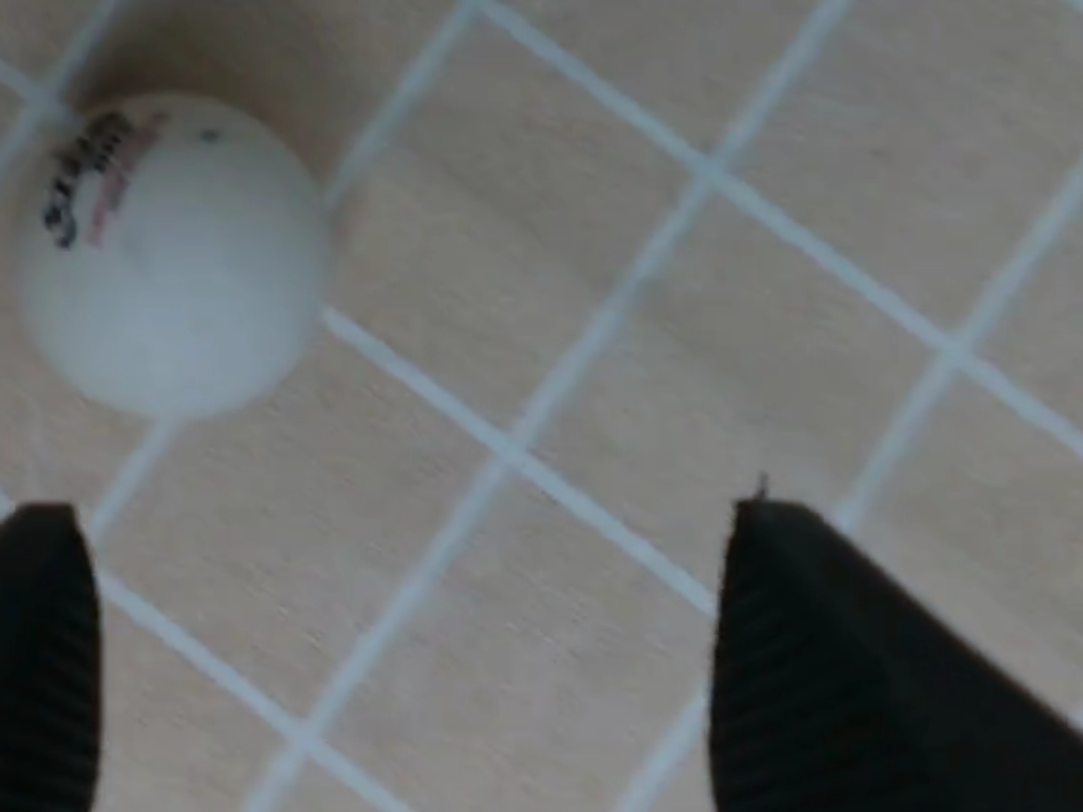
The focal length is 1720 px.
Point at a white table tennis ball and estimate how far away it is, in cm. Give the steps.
Pixel: (176, 260)
Edge pixels: (137, 414), (215, 102)
Size in pixels = √((215 - 137)² + (414 - 102)²) = 322 px
Real size ≈ 3.9 cm
Depth = focal length × real size / size in pixels = 1720 × 3.9 / 322 = 20.8 cm
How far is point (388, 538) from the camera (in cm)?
23.3
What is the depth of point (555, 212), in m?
0.233
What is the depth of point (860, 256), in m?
0.232
